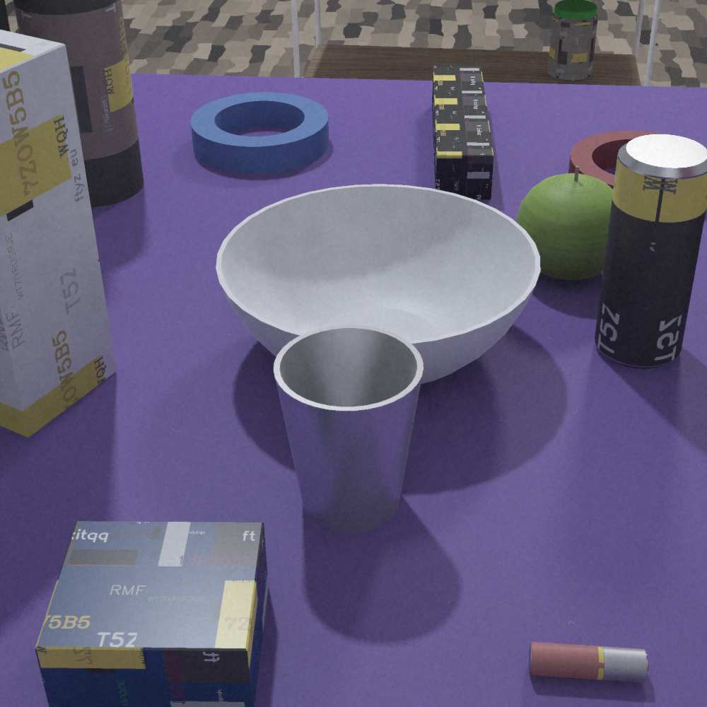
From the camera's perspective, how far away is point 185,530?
0.532m

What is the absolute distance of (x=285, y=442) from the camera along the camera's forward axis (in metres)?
0.651

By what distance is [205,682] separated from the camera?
48.5 cm

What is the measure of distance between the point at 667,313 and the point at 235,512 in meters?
0.278

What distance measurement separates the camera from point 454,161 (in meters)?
0.879

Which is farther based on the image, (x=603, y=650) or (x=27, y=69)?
(x=27, y=69)

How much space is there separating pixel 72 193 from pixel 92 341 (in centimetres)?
9.5

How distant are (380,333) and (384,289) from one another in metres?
0.186

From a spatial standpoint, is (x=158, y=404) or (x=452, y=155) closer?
(x=158, y=404)

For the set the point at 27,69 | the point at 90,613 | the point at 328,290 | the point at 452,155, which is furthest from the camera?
the point at 452,155

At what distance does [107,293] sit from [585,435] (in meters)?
0.339

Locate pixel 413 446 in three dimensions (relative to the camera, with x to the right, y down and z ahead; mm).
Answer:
(34, 52, 647)

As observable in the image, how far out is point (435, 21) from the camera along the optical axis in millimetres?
3760

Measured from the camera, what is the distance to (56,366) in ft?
2.168

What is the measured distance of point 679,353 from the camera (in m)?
0.712

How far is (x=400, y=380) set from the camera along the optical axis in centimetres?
58.8

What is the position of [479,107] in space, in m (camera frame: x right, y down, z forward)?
(0.104, -0.202, 0.951)

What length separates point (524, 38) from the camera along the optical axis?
3.616 m

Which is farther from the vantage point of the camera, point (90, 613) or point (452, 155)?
point (452, 155)

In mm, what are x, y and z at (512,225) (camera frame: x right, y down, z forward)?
(99, -80, 725)

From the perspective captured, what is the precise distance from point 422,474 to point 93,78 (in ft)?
1.339

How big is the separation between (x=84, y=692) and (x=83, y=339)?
0.243 meters

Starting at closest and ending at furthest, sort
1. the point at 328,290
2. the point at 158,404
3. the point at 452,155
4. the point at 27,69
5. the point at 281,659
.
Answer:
the point at 281,659, the point at 27,69, the point at 158,404, the point at 328,290, the point at 452,155
